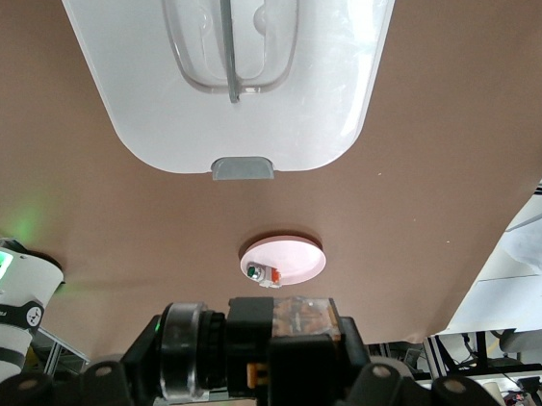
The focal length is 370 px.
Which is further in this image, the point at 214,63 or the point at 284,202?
the point at 284,202

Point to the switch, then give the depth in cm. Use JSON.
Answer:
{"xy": [265, 275], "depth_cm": 84.2}

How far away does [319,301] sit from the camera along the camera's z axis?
0.474 ft

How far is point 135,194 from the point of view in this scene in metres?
0.65

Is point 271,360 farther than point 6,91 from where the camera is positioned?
No

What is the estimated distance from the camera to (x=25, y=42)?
434 millimetres

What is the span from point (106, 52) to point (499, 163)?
0.61m

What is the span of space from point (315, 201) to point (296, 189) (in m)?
0.05

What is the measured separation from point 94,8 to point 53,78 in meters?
0.25

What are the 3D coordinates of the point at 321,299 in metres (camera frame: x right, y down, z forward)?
(0.020, 0.038, 0.145)

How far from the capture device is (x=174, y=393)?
12.4 centimetres

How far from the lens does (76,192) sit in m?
0.63

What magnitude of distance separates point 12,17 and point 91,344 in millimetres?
1042

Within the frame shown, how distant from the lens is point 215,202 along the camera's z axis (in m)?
0.67

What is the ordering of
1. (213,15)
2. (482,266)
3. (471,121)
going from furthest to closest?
1. (482,266)
2. (471,121)
3. (213,15)

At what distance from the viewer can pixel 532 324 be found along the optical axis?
124.2 centimetres

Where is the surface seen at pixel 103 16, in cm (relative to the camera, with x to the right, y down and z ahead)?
(-12.2, -13.6, 27.2)

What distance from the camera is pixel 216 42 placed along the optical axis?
0.949ft
